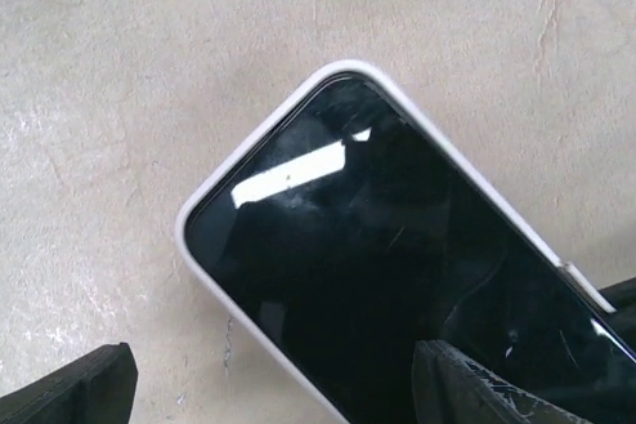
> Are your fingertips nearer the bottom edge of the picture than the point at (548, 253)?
yes
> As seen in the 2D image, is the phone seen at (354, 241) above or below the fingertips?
above
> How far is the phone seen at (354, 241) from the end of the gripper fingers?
roughly 3.7 centimeters
